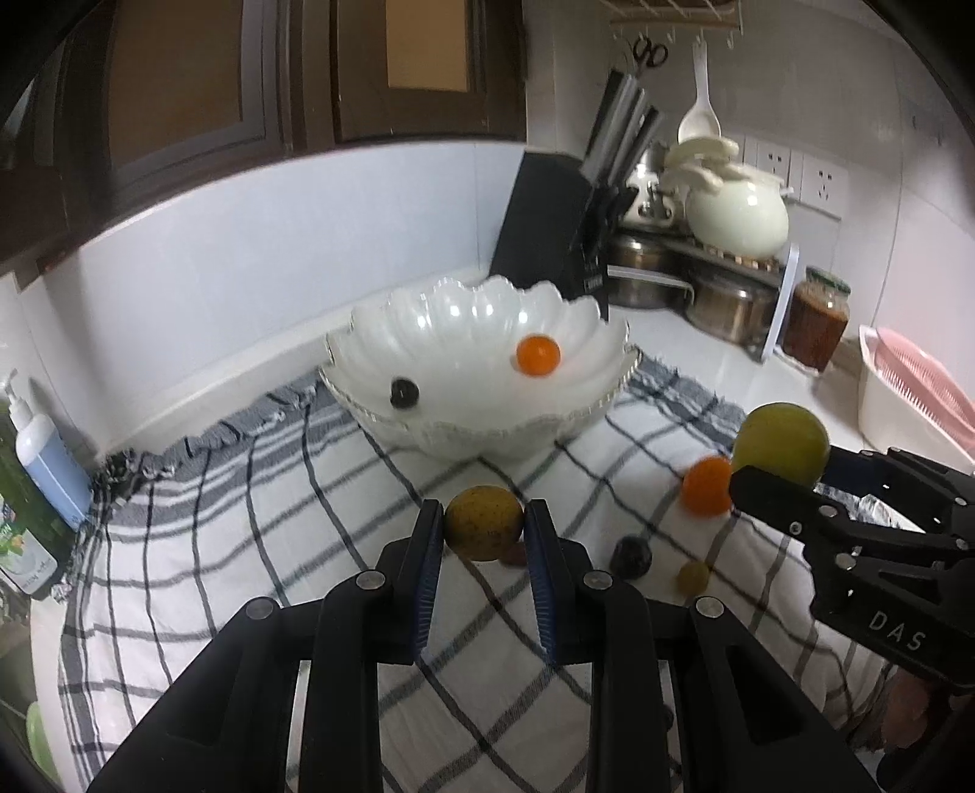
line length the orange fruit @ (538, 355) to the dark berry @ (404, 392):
13 centimeters.
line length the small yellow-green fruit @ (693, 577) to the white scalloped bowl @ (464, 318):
36 centimeters.
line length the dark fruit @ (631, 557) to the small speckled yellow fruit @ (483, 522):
14 centimeters.
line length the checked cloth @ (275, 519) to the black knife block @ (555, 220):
41 centimeters.
